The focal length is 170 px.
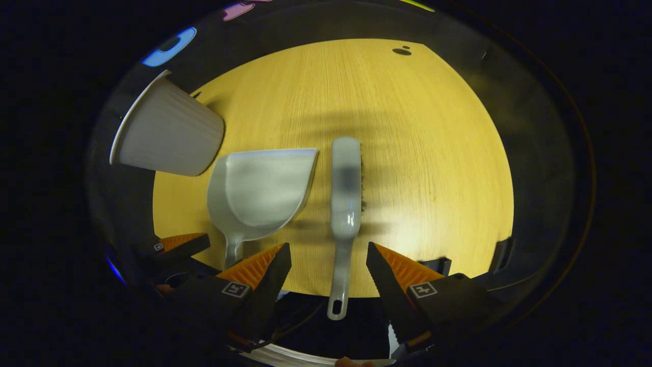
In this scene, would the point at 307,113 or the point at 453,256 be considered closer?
the point at 453,256

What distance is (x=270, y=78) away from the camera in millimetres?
303

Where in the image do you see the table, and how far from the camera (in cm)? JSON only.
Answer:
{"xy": [432, 152], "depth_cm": 21.0}

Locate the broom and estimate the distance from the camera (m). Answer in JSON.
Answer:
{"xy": [346, 188], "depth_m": 0.191}

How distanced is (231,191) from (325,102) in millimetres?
252

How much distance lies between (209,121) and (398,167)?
0.361m

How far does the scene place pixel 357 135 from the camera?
23.7 centimetres

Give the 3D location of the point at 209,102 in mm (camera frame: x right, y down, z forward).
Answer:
(-376, -308, 343)

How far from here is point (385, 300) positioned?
3.07 inches

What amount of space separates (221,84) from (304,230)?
1.931 ft

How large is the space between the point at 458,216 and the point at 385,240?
0.126 meters

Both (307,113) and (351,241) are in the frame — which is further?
(307,113)

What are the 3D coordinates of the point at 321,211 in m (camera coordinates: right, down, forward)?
(-0.008, 0.039, 0.231)

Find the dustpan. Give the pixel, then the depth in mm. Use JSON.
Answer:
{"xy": [260, 191], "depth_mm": 251}

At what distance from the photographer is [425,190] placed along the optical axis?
0.670 feet

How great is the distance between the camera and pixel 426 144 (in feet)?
0.701

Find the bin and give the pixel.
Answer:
(163, 134)

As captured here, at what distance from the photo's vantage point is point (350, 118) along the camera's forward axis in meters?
0.245

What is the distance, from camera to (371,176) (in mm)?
224

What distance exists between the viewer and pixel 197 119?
20.0 cm
